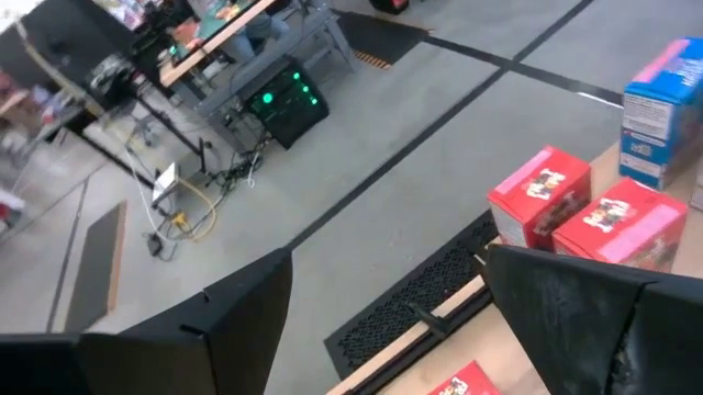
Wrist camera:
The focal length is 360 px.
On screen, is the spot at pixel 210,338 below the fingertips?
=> Yes
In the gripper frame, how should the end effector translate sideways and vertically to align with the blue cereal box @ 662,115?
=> 24.9 cm right and 2.2 cm up
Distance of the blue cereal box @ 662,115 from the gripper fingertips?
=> Roughly 32.6 cm
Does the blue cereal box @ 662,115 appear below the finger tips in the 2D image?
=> No
